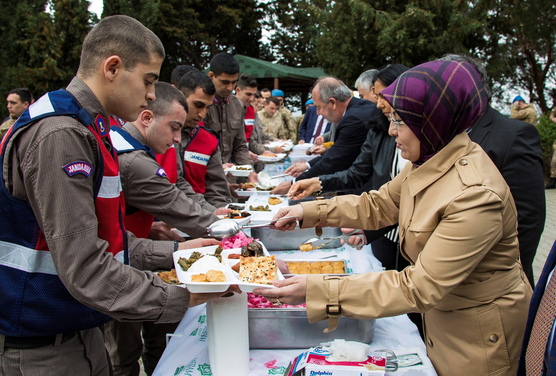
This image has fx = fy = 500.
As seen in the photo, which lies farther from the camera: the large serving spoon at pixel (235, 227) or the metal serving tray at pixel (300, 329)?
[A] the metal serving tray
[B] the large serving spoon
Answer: B
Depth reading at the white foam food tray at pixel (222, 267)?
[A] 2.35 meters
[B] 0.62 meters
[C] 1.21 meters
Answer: C
